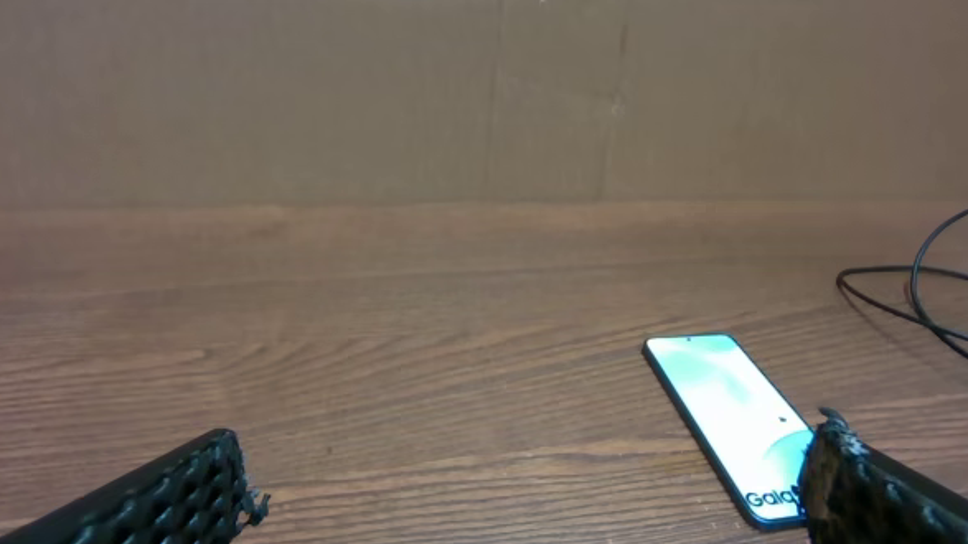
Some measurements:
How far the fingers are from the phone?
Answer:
29 centimeters
